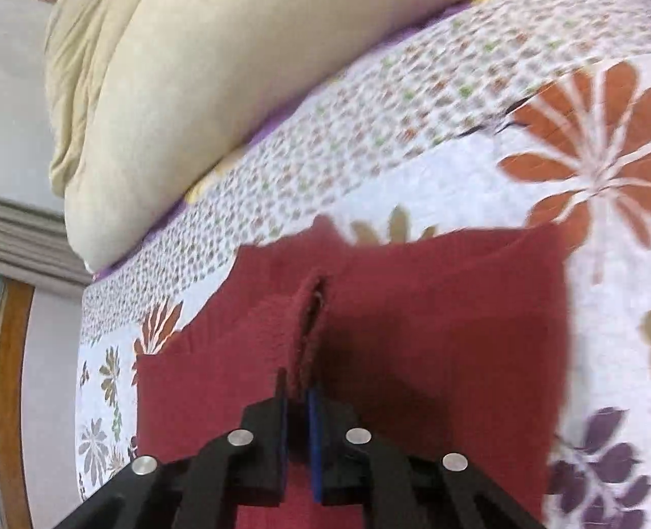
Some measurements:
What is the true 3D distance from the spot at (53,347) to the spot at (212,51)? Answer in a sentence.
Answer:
Between the spot at (53,347) and the spot at (212,51), the distance is 138 cm.
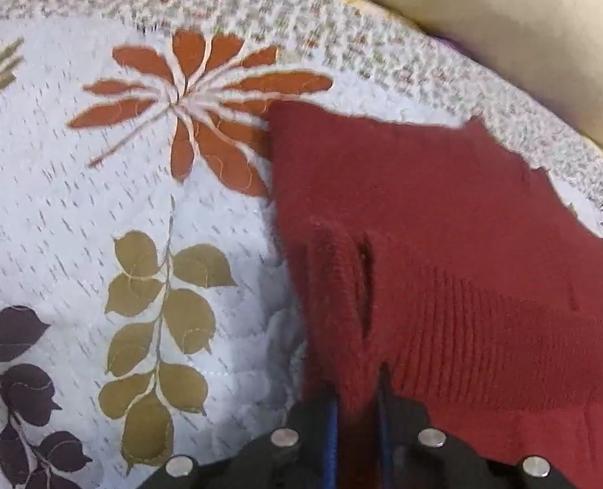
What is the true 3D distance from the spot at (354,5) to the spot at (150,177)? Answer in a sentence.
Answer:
Between the spot at (354,5) and the spot at (150,177), the distance is 31 cm.
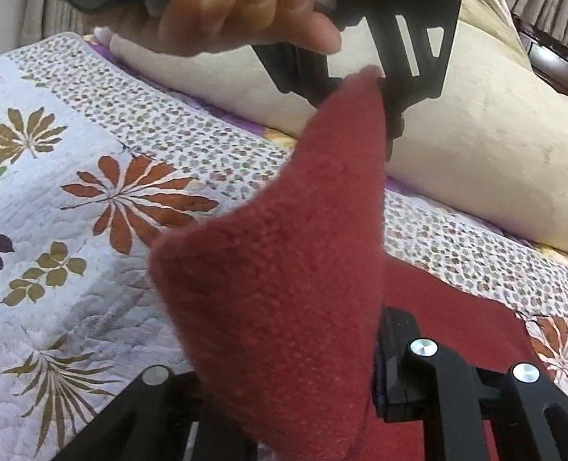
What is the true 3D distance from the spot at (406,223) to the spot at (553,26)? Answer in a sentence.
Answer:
Between the spot at (406,223) and the spot at (553,26), the distance is 161 cm.
